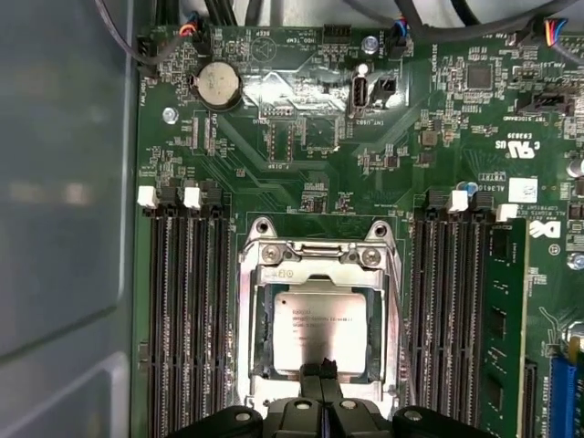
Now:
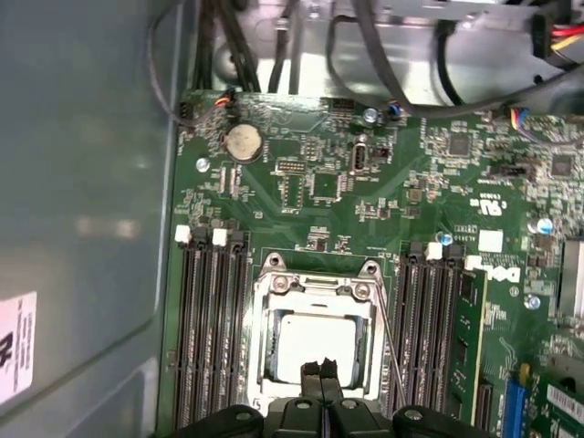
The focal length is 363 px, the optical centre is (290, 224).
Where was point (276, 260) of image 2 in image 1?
[265, 226]
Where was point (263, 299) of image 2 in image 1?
[251, 274]
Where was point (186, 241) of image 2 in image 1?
[152, 205]
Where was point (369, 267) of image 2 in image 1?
[377, 229]
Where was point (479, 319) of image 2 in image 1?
[522, 280]
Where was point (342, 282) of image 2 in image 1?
[346, 248]
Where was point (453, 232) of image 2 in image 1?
[477, 181]
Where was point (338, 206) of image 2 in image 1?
[337, 157]
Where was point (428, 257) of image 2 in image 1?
[451, 209]
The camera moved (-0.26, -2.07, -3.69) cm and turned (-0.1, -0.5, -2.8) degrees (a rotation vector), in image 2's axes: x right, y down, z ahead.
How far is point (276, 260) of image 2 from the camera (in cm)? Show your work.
In image 1: (265, 226)
Lens distortion: small
With the camera's turn undone = (265, 226) rotated by (0.1, 0.5, 2.8) degrees = (268, 224)
Disparity in y = 224 - 260 = -36 px
Pixels from centre = 224 - 224 = 0 px
Depth = (focal length * move down - pixels from centre * move ahead) / disparity = (363 * (-2.07) - 0 * (-3.69)) / (-36) = (-751.41 - 0) / (-36) = -751.41 / (-36) = 20.9 cm
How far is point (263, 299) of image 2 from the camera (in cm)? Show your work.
In image 1: (251, 274)
Lens distortion: small
With the camera's turn undone = (251, 274) rotated by (0.1, 0.5, 2.8) degrees = (252, 271)
Disparity in y = 271 - 299 = -28 px
Pixels from centre = 271 - 224 = 47 px
Depth = (focal length * move down - pixels from centre * move ahead) / disparity = (363 * (-2.07) - 47 * (-3.69)) / (-28) = (-751.41 - (-173.43)) / (-28) = -577.98 / (-28) = 20.6 cm
